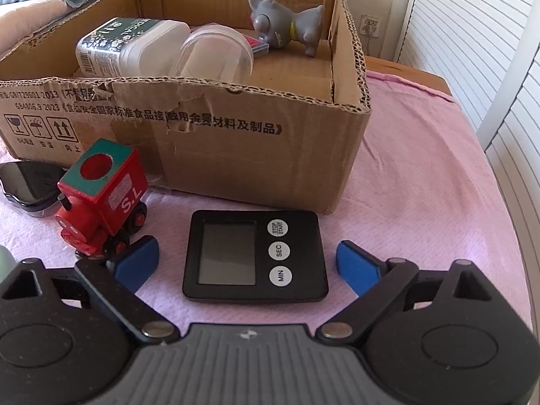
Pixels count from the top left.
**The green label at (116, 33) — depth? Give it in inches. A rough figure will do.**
I'd say 8 in.

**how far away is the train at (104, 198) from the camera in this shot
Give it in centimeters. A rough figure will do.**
Roughly 12 cm.

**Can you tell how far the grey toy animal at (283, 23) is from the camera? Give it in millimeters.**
Approximately 257 mm.

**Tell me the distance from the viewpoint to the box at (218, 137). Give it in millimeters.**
Roughly 138 mm.

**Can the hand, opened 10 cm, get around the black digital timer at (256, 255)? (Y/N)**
Y

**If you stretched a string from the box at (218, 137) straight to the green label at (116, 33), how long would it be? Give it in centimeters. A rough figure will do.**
approx 15 cm

